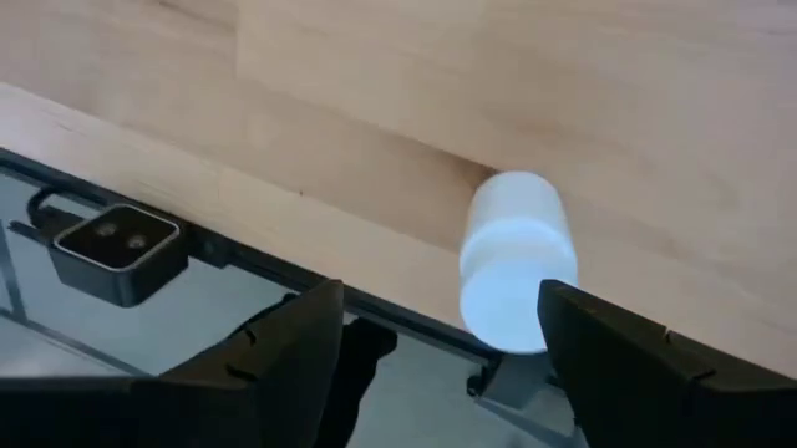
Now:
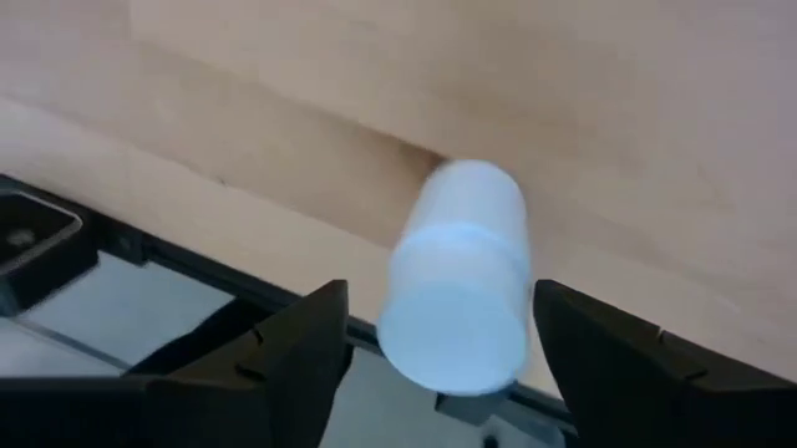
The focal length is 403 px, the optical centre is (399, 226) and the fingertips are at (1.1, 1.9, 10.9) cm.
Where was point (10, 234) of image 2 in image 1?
[129, 239]
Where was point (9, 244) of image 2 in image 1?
[129, 247]
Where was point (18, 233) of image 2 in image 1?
[134, 238]
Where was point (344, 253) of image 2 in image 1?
[408, 256]
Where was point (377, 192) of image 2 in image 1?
[436, 201]
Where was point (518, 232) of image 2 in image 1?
[564, 225]
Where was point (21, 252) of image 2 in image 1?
[139, 254]
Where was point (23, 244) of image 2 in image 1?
[139, 247]
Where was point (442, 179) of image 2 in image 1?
[494, 188]
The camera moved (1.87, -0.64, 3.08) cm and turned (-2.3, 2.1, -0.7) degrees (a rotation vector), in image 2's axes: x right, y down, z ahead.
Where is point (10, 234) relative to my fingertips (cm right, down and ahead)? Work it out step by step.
Same point in image 1: (129, 239)
Lens distortion: small
Corrected for the turn = (129, 239) rotated by (2.3, -2.1, 0.7) degrees = (107, 219)
Disparity in x = 107 - 10 = 97 px
Pixels from centre = 107 - 399 = -292 px
Depth = (focal length * move right - pixels from centre * move ahead) / disparity = (403 * 1.87 - (-292) * 3.08) / 97 = (753.61 - (-899.36)) / 97 = 1652.97 / 97 = 17.0 cm
Right of the camera ~ -16.6 cm
Down from the camera ~ 0.4 cm
From the fingertips = (right, down, depth) - fingertips = (-16.6, 0.4, 17.0) - (1.1, 1.9, 10.9) = (-17.7, -1.5, 6.1) cm
Between the fingers? no
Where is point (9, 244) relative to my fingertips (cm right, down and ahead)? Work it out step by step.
Same point in image 1: (129, 247)
Lens distortion: small
Corrected for the turn = (129, 247) rotated by (2.3, -2.1, 0.7) degrees = (107, 228)
Disparity in x = 107 - 9 = 98 px
Pixels from centre = 107 - 399 = -292 px
Depth = (focal length * move right - pixels from centre * move ahead) / disparity = (403 * 1.87 - (-292) * 3.08) / 98 = (753.61 - (-899.36)) / 98 = 1652.97 / 98 = 16.9 cm
Right of the camera ~ -16.6 cm
Down from the camera ~ 0.8 cm
From the fingertips = (right, down, depth) - fingertips = (-16.6, 0.8, 16.9) - (1.1, 1.9, 10.9) = (-17.7, -1.1, 6.0) cm
Between the fingers? no
